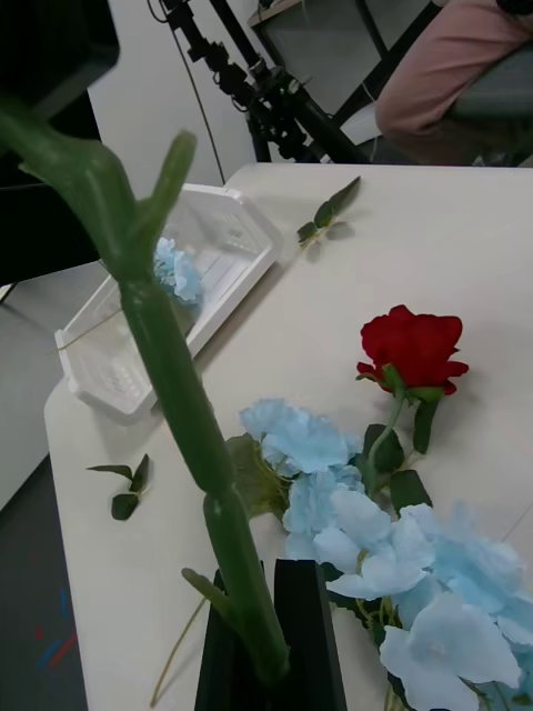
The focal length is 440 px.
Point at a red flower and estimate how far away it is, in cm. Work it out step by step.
Position in the image: (422, 349)
Endpoints: (362, 339), (452, 354)
Size in pixels = √((452 - 362)² + (354 - 339)²) = 91 px
Real size ≈ 7.3 cm
Depth = focal length × real size / size in pixels = 440 × 7.3 / 91 = 35.3 cm
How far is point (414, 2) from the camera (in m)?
2.06
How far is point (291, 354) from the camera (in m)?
0.54
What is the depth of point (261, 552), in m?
0.41
